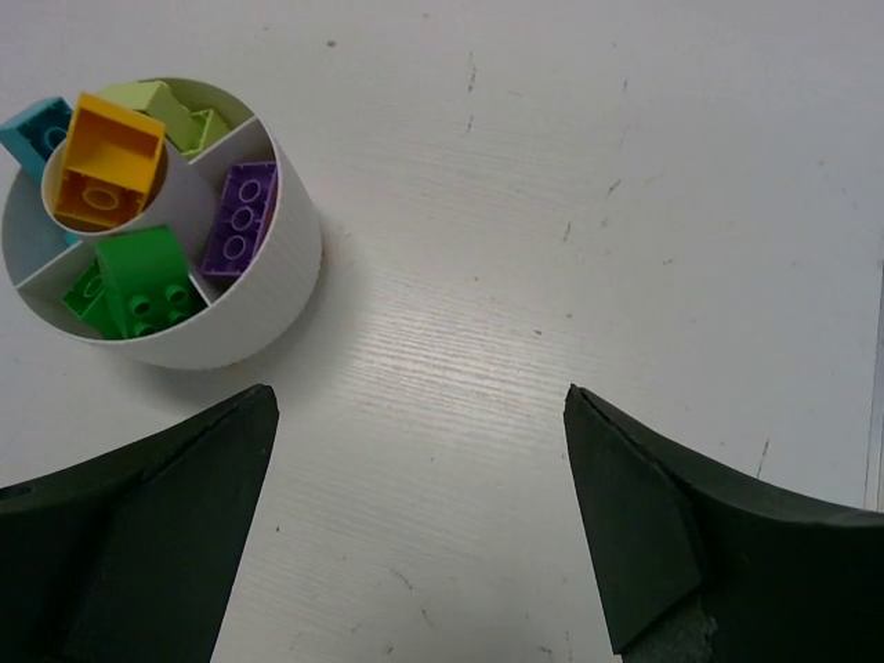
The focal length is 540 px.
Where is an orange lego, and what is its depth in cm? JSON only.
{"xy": [112, 155], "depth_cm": 22.2}
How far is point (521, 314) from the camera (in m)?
0.333
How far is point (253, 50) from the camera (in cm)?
40.5
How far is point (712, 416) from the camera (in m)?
0.307
